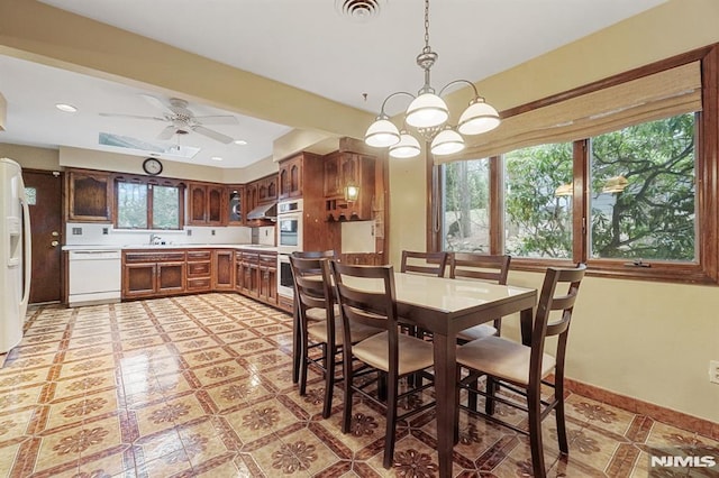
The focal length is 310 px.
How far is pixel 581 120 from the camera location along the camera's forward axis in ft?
7.16

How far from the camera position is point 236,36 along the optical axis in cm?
216

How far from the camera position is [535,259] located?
252 centimetres

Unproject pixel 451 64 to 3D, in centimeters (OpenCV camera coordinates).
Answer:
(75, -142, 253)

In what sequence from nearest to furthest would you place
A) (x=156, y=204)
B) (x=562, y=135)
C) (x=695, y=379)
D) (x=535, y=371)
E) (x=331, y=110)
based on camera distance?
(x=535, y=371)
(x=695, y=379)
(x=562, y=135)
(x=331, y=110)
(x=156, y=204)

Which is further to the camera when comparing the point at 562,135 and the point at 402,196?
the point at 402,196

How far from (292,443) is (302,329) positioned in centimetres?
67

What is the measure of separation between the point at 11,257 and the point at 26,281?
0.44 metres

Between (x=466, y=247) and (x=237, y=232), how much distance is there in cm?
506

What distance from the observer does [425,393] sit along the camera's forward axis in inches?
85.0

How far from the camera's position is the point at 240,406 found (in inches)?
78.2

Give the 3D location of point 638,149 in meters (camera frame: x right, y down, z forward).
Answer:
(1.86, -0.60, 2.07)

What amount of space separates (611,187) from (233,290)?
5.57 meters

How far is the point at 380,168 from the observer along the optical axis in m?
3.68

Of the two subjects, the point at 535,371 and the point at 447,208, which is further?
the point at 447,208

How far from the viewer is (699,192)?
180cm

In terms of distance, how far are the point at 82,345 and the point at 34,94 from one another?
8.09ft

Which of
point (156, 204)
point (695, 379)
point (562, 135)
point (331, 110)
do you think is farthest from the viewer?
point (156, 204)

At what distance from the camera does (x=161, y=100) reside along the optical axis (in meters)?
2.84

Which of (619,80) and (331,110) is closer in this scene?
(619,80)

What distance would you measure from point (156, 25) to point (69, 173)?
418 centimetres

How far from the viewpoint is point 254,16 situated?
1.97 metres

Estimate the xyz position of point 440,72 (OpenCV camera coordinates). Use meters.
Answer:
(0.70, -1.43, 2.66)
